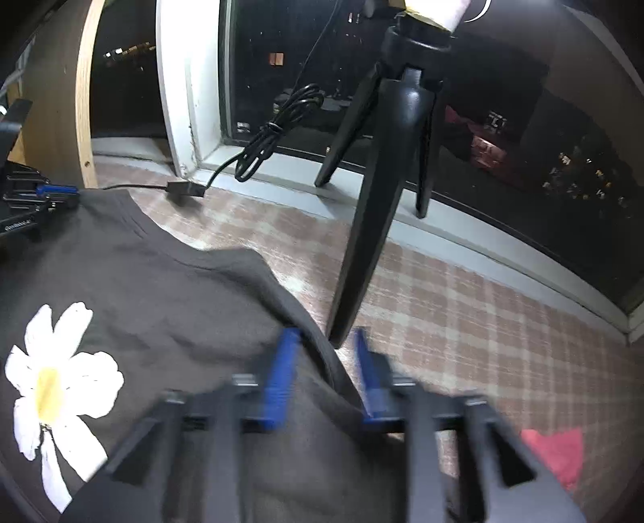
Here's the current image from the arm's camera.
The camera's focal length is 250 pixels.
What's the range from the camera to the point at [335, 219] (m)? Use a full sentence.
The point at [335, 219] appears at a camera distance of 0.218 metres.
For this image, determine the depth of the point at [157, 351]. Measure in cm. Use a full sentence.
The distance between the lens and the point at [157, 351] is 13.0 centimetres.
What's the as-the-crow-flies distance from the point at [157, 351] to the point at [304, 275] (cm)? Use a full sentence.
Between the point at [157, 351] and the point at [304, 275], the distance is 11.9 centimetres.
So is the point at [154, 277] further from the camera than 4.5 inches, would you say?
yep
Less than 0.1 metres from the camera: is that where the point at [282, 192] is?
nope
